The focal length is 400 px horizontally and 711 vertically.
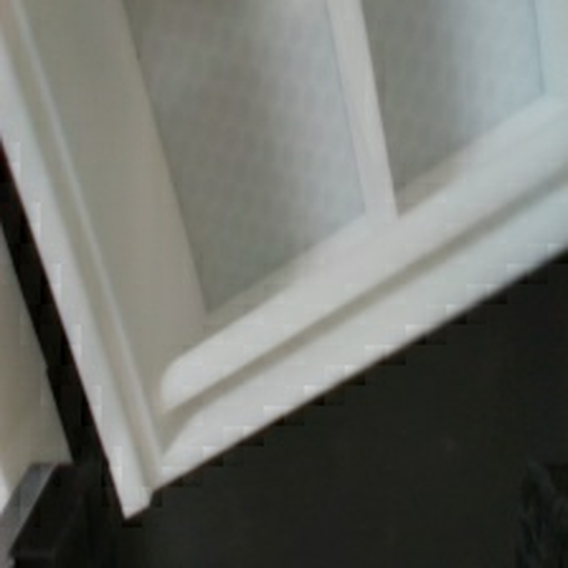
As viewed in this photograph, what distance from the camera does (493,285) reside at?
89mm

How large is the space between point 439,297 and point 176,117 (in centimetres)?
9.2

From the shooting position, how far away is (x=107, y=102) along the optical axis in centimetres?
10.8

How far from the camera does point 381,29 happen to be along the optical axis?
13.2cm

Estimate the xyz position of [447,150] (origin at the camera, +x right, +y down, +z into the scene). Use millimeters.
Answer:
(55, -25, 137)

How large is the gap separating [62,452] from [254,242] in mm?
88

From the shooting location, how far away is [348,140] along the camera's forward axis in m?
0.14

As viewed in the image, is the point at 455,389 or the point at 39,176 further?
the point at 455,389

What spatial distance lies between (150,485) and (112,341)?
22mm

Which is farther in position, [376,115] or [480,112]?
[480,112]

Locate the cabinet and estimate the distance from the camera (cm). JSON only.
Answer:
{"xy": [280, 153], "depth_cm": 13.9}

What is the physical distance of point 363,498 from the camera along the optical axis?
0.537 ft

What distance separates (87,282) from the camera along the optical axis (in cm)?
8.8

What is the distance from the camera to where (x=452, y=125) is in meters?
0.14

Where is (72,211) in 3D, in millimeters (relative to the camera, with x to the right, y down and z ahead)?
(-47, -8, 87)

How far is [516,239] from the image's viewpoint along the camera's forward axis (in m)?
0.09

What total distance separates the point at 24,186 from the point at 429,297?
3.48 inches

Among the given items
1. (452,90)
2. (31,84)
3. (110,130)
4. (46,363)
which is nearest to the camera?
(31,84)
